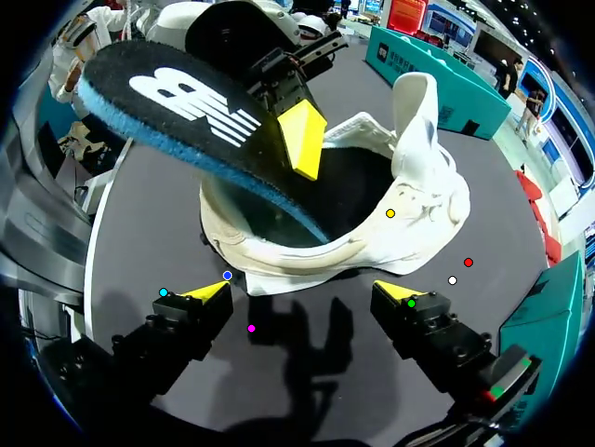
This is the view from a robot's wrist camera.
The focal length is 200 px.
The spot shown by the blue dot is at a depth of 18.4 cm.
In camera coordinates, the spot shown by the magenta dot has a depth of 16.2 cm.
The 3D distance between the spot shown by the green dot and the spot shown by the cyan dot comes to 23.1 cm.
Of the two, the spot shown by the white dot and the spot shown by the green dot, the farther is the spot shown by the white dot.
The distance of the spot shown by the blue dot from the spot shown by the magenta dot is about 5.9 cm.
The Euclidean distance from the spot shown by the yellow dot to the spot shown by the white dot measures 17.2 cm.
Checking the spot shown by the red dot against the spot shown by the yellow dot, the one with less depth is the spot shown by the yellow dot.
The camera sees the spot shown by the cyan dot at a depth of 17.0 cm.
